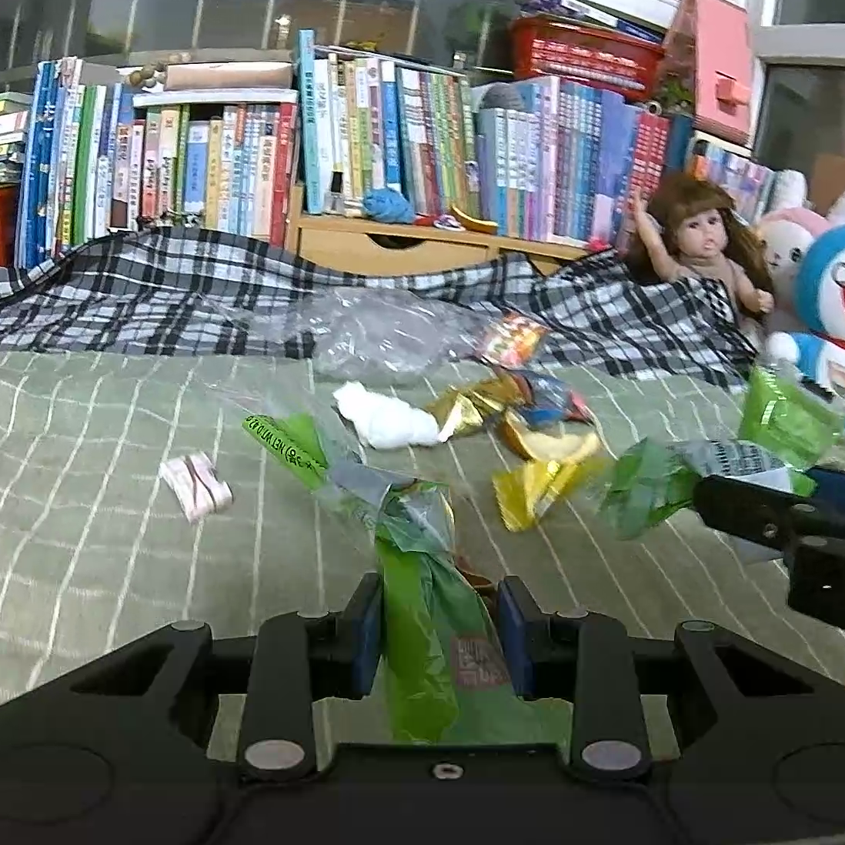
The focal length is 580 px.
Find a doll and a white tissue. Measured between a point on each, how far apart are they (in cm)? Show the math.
Doll: pixel (691, 233), depth ≈ 61.6 cm
White tissue: pixel (383, 421), depth ≈ 34.9 cm
Difference in the image plane ≈ 41.5 cm
Depth difference = 61.6 − 34.9 = 26.7 cm
Straight-line distance = √(difference in the image plane² + depth difference²) = √(41.5² + 26.7²) = 49.3 cm
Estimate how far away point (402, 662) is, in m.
0.128
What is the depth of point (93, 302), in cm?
53.7
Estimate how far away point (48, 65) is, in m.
0.429
